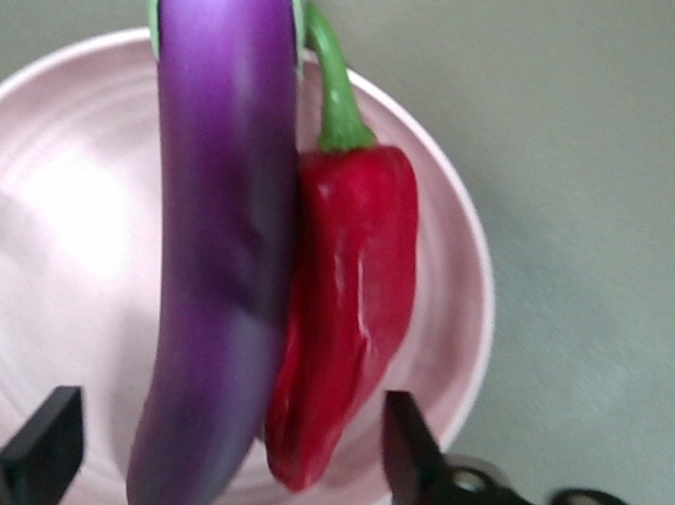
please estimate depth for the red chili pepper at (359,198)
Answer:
about 15.6 cm
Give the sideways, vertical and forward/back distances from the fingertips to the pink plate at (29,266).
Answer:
left 7.7 cm; up 4.0 cm; forward 4.3 cm
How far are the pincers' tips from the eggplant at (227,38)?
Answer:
about 10.9 cm
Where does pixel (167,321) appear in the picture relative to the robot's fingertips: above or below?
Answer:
above
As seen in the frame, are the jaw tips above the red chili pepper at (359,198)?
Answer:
no
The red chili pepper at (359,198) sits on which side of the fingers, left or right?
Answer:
right
